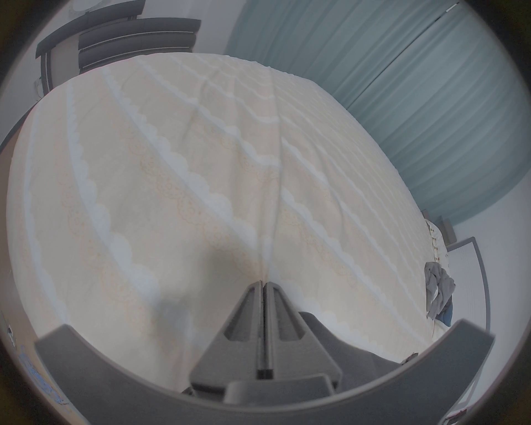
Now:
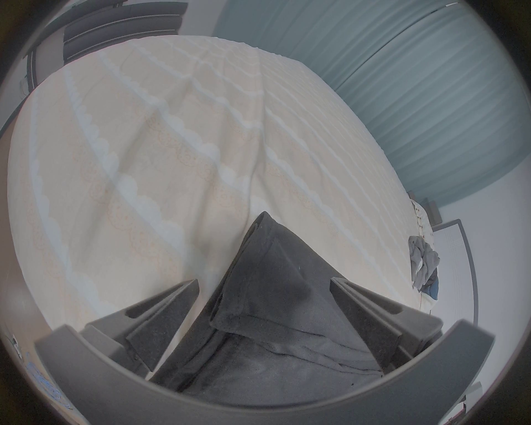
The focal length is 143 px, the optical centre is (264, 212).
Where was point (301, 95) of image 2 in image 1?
[317, 118]
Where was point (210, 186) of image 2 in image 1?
[217, 250]
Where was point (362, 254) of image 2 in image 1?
[381, 300]
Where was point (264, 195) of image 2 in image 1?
[281, 255]
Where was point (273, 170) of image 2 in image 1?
[291, 220]
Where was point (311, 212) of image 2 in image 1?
[331, 266]
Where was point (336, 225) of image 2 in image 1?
[356, 274]
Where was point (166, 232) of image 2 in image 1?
[168, 308]
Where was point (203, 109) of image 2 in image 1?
[210, 144]
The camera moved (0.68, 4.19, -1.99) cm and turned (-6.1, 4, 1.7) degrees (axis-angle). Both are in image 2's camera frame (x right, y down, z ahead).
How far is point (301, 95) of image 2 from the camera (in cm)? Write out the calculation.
Match in image 1: (317, 118)
Lens distortion: too large to triangulate
Depth ≈ 32.6 cm
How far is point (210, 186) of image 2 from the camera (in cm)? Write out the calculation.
Match in image 1: (217, 250)
Lens distortion: small
With the camera's turn undone = (217, 250) rotated by (6.1, -4, -1.7) degrees = (208, 236)
Disparity in y = 236 - 186 = 50 px
Pixels from centre = 236 - 212 = 24 px
Depth = (focal length * move down - pixels from centre * move ahead) / disparity = (143 * 4.19 - 24 * (-1.99)) / 50 = (599.17 - (-47.76)) / 50 = 646.93 / 50 = 12.9 cm
